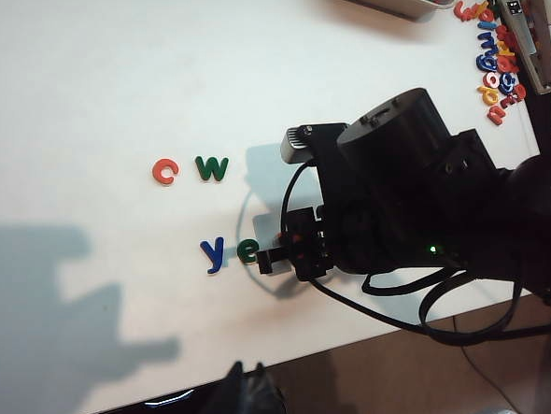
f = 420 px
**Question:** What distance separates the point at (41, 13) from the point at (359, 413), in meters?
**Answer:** 1.248 meters.

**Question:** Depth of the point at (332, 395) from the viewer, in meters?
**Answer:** 1.234 meters.

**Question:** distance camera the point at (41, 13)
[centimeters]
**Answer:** 40.3 centimeters.

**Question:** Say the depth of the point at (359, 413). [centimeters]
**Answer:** 125.0 centimeters.

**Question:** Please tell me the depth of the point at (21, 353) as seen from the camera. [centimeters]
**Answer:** 34.3 centimeters.

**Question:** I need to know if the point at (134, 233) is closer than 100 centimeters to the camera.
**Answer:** Yep.

